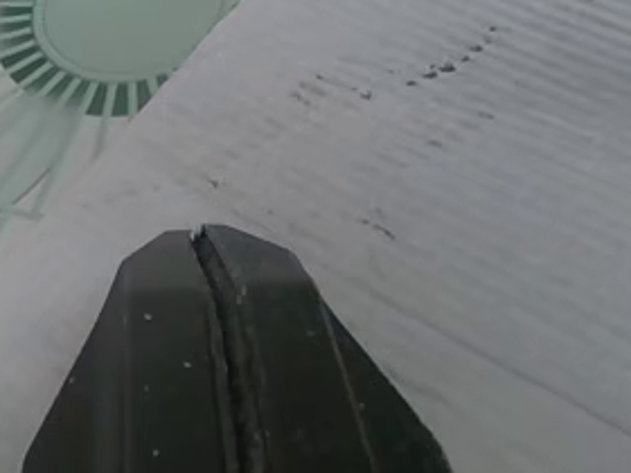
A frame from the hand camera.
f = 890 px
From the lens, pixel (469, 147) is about 4.5 inches away.
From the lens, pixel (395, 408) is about 3.0 inches away.
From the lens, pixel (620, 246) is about 4.2 inches away.
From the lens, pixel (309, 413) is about 2.7 inches away.
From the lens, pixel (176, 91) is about 4.7 inches away.
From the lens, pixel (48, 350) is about 3.9 inches away.
